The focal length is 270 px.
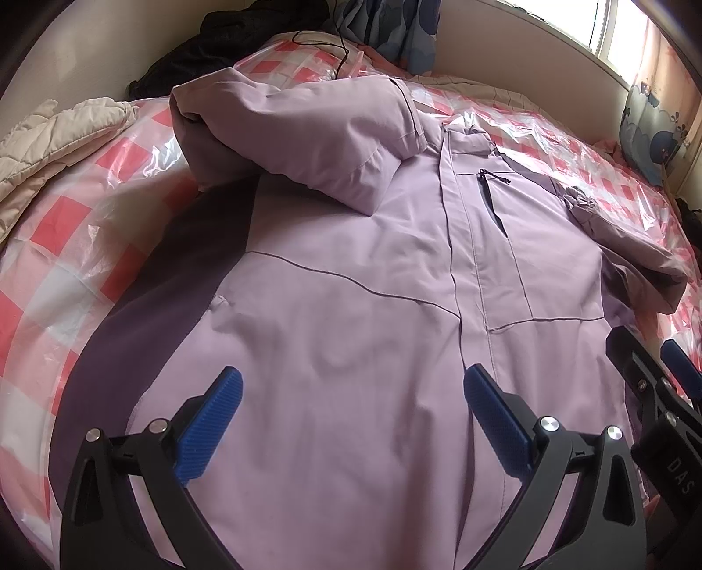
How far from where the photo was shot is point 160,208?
231 mm

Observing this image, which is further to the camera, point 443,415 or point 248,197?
point 248,197

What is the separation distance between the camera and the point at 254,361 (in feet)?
0.581

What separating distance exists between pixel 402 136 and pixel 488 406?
0.322m

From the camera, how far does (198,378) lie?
0.166 meters

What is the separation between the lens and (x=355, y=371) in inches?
6.98

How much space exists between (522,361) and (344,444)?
0.155 m

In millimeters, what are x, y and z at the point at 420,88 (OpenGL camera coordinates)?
(168, 512, -514)

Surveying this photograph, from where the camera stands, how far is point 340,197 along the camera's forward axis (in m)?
0.263

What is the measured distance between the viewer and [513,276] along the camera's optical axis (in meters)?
0.248

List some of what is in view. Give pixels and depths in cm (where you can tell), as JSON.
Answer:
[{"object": "cream quilted garment", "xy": [48, 136]}, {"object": "large lilac jacket", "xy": [351, 281], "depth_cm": 22.0}]

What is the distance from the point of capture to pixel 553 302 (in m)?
0.231

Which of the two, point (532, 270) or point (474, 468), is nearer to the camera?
point (474, 468)

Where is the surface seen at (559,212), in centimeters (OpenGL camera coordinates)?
(34.0, 13.3, -33.4)

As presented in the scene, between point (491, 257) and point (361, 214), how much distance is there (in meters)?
0.145

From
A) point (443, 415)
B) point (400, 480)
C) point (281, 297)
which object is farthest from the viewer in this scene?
point (281, 297)

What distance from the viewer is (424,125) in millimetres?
354

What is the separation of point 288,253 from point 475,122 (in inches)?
20.87
